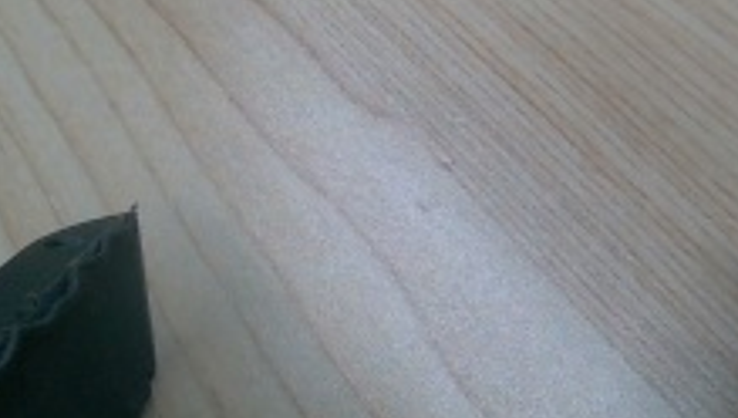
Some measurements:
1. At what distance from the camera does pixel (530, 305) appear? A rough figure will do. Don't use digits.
ten centimetres
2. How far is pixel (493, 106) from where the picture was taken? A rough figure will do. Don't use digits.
twelve centimetres
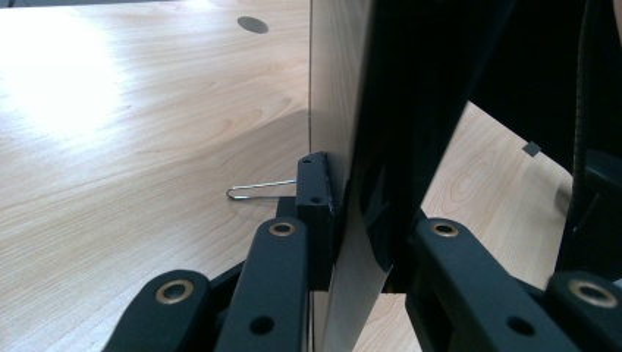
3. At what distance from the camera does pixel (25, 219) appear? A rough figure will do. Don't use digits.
twenty-one centimetres
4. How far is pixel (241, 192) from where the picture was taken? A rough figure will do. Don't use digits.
twenty-eight centimetres
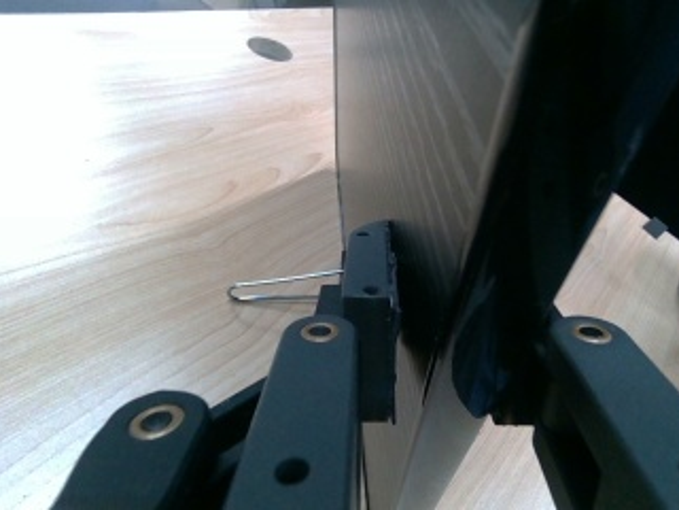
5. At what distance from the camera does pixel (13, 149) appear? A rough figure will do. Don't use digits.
thirty-one centimetres
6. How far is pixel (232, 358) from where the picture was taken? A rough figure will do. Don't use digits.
twenty-six centimetres
